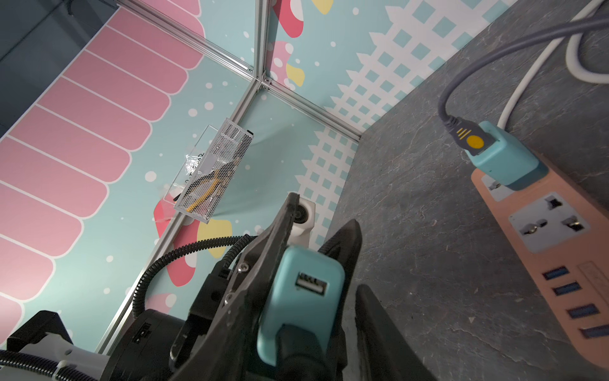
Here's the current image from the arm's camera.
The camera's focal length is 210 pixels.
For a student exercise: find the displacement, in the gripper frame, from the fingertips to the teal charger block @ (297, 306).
0.1 inches left, 0.6 inches up, 0.4 inches back
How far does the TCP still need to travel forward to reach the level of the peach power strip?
2.5 inches
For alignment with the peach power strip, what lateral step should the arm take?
6.9 inches right
